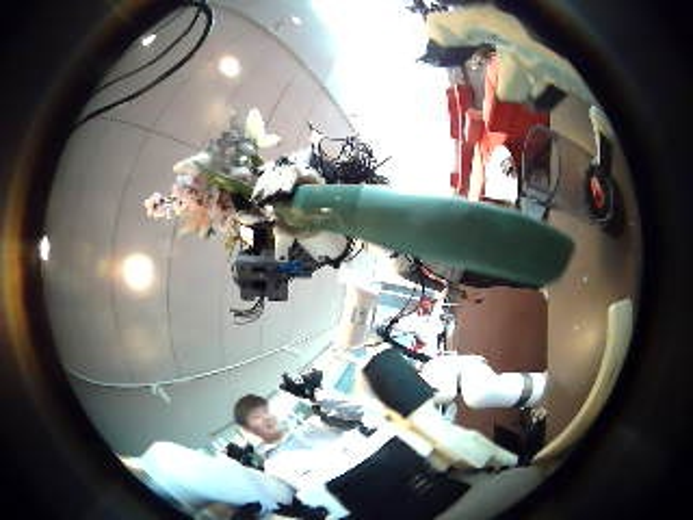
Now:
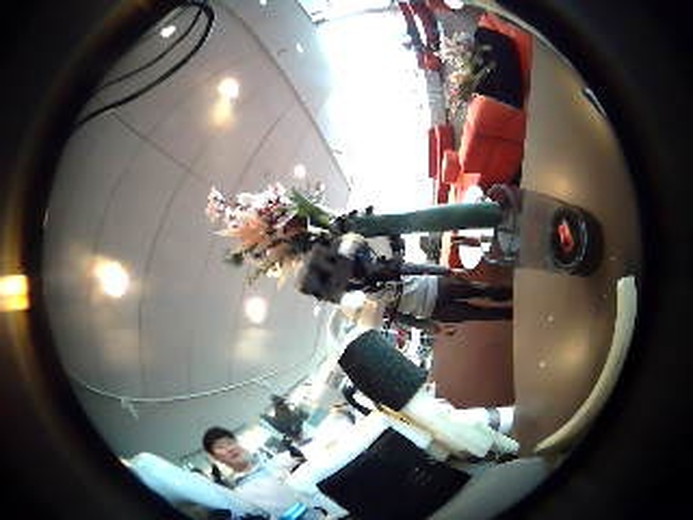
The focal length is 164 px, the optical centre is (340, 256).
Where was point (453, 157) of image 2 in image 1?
[476, 115]
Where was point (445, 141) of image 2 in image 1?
[465, 101]
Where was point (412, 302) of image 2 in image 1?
[441, 264]
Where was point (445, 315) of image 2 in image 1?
[474, 278]
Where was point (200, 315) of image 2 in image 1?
[230, 289]
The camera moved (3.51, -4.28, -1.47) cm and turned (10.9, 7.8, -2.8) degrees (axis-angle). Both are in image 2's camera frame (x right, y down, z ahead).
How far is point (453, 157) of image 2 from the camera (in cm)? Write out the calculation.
In image 1: (476, 115)
Lens distortion: too large to triangulate
Depth by eye ≈ 168.2 cm
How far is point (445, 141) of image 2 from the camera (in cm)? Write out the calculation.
In image 1: (465, 101)
Lens distortion: too large to triangulate
Depth by eye ≈ 294.6 cm
